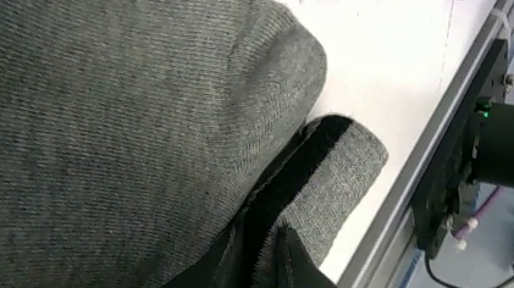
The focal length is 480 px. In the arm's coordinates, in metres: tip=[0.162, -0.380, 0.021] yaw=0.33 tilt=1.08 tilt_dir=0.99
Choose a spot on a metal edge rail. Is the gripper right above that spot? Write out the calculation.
Metal edge rail: pixel (370, 280)
Going straight down, the gripper lands at: (261, 235)
Offset right in the picture: about 0.126 m
Offset up in the picture: about -0.080 m
Picture right, in the arm's axes = (cos(yaw), sin(yaw)) = (cos(0.33), sin(0.33)) = (0.946, 0.324)
Picture up, in the arm's axes = (-sin(yaw), cos(yaw)) = (-0.324, 0.946)
Move = offset right * picture right + offset up * picture up = 0.126 * (0.946, 0.324) + (-0.080) * (-0.324, 0.946) = (0.145, -0.035) m
New position = tip + move = (0.162, -0.380) + (0.145, -0.035) = (0.307, -0.415) m
Distance to move = sqrt(0.145^2 + (-0.035)^2) = 0.149 m
Lined up (within 0.02 m)? 0.149 >= 0.02, so no
